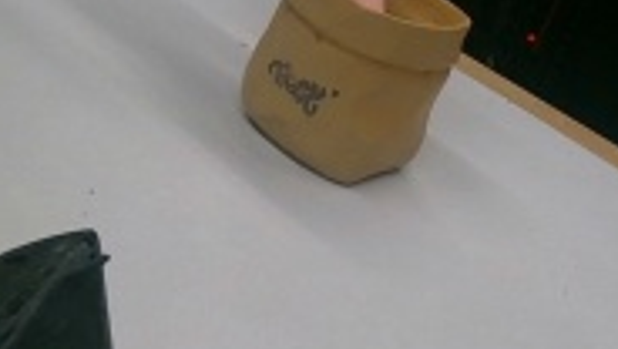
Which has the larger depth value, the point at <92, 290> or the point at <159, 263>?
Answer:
point at <159, 263>
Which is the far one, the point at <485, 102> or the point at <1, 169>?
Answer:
point at <485, 102>
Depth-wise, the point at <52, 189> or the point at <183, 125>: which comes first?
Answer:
point at <52, 189>
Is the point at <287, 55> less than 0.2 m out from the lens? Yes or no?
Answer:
no
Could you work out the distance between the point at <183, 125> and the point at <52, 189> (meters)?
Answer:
0.08
